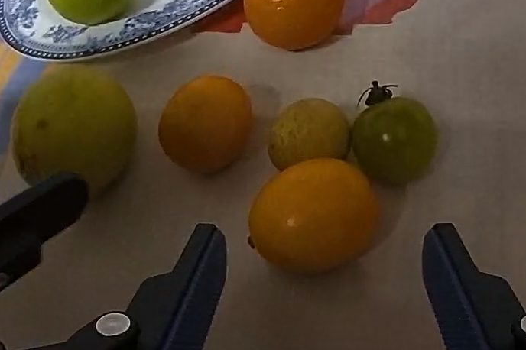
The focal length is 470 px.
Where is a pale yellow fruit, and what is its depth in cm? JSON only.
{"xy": [308, 134], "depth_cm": 14.8}
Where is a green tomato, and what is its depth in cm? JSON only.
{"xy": [394, 140], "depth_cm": 14.0}
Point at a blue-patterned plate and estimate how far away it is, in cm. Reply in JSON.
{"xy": [27, 10], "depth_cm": 23.6}
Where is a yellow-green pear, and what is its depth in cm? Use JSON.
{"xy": [75, 128], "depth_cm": 13.9}
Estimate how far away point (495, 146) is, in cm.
15.9
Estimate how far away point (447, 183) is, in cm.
15.3
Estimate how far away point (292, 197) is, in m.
0.128
